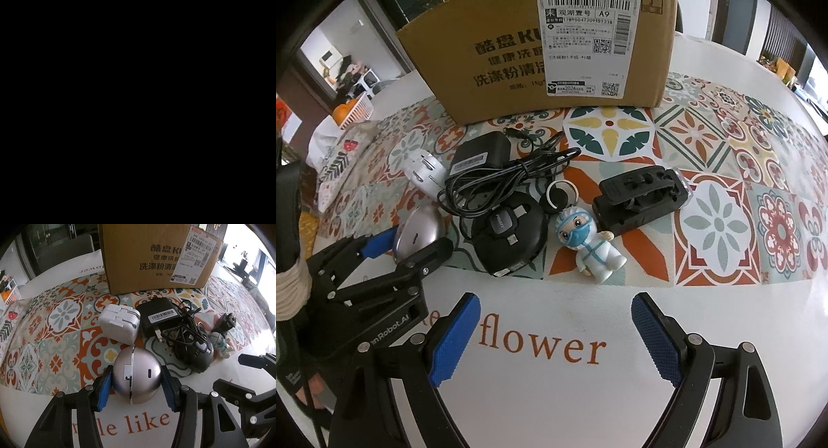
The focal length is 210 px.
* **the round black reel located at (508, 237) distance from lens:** 13 cm
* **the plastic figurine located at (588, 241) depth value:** 13 cm
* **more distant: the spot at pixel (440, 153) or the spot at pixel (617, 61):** the spot at pixel (440, 153)
